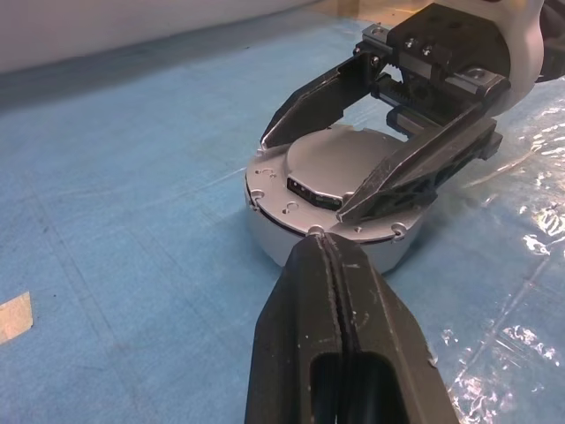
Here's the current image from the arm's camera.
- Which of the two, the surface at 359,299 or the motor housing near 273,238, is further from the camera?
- the motor housing near 273,238
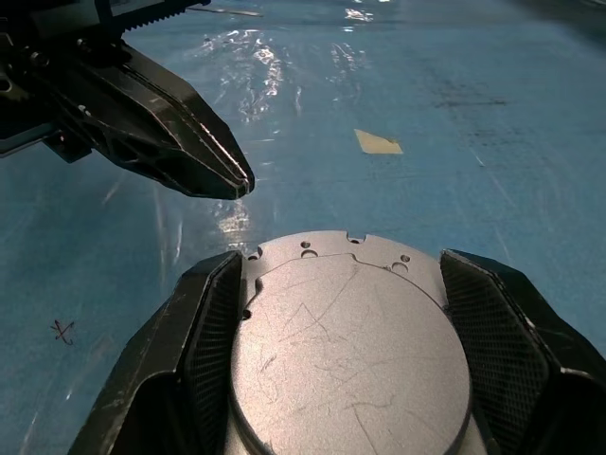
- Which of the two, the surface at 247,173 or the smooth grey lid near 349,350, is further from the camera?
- the surface at 247,173
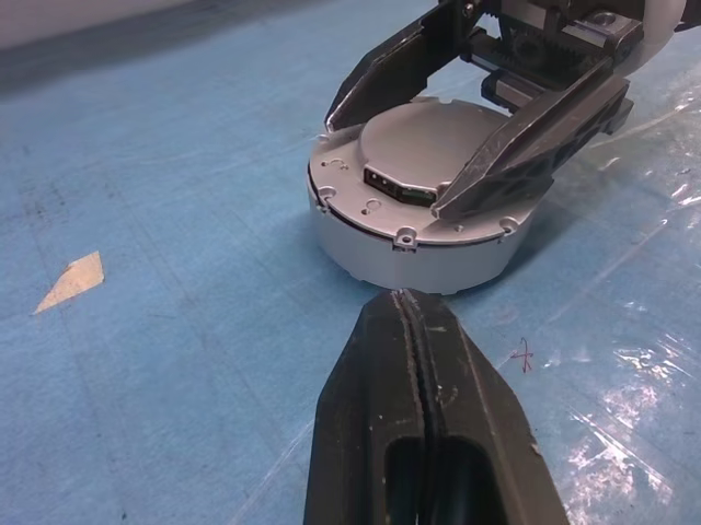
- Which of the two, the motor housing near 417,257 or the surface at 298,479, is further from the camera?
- the motor housing near 417,257
